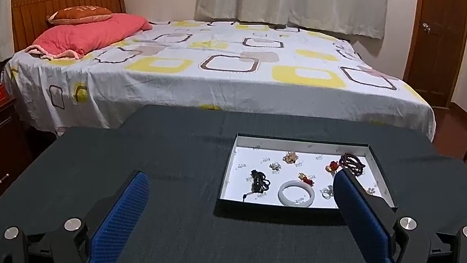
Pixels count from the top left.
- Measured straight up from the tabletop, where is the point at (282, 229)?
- 0.0 centimeters
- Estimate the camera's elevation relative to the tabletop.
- 34.1 centimeters
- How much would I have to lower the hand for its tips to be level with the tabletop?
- 25.3 centimeters
